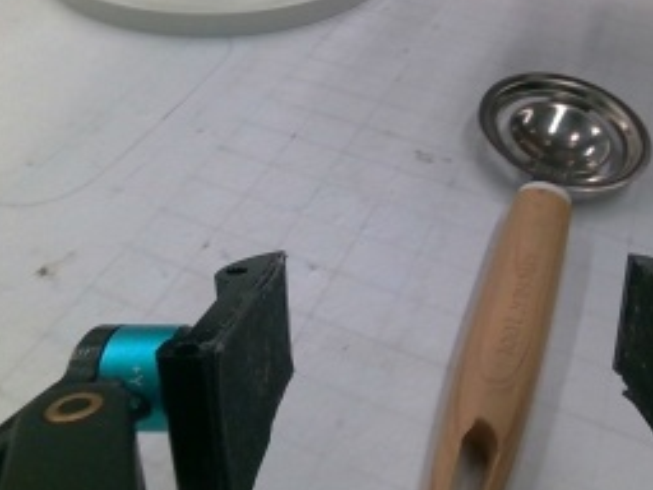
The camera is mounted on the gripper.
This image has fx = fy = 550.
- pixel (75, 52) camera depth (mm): 286
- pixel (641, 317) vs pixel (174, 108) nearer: pixel (641, 317)
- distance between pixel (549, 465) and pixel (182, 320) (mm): 119
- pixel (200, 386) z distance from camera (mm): 71
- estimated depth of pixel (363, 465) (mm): 148
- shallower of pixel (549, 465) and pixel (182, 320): pixel (549, 465)
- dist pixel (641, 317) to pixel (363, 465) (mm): 87
